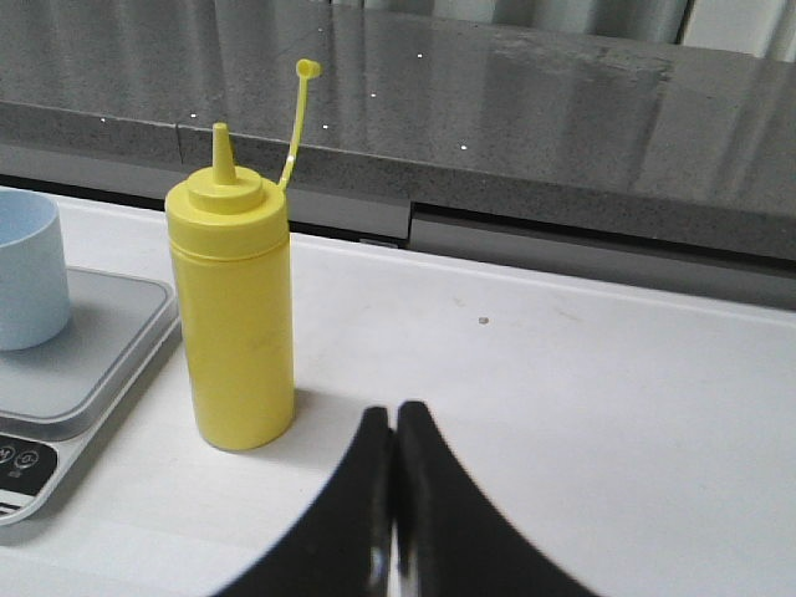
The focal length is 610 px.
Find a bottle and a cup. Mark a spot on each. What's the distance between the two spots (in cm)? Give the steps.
Bottle: at (225, 212), depth ~ 30.2 cm
Cup: at (34, 291), depth ~ 37.1 cm
Difference in the image plane ~ 13.9 cm
Depth difference = 37.1 - 30.2 = 6.9 cm
Straight-line distance = sqrt(difference in the image plane**2 + depth difference**2) = sqrt(13.9**2 + 6.9**2) = 15.5 cm
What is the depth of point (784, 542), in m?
0.363
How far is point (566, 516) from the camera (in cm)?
36.7
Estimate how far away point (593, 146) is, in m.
0.603
